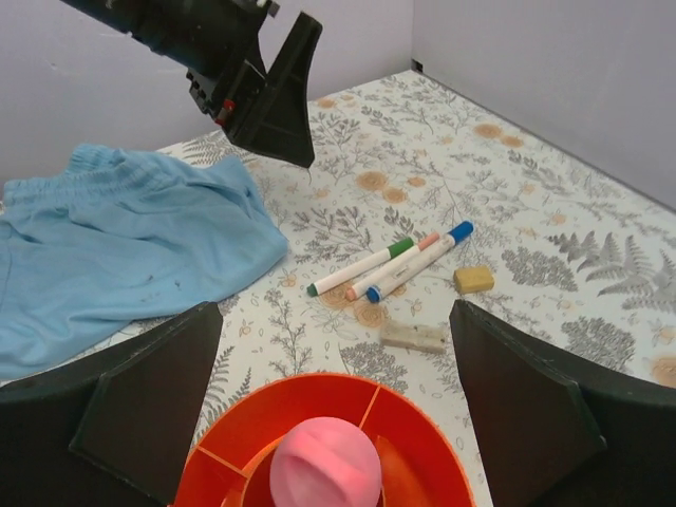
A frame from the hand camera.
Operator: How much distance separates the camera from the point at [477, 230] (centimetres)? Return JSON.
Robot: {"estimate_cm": 45.1}
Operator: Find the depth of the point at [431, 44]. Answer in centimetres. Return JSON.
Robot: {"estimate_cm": 72.8}
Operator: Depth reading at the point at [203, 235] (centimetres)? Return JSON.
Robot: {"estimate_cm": 44.3}
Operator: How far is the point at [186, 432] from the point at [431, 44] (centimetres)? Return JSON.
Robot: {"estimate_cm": 77.3}
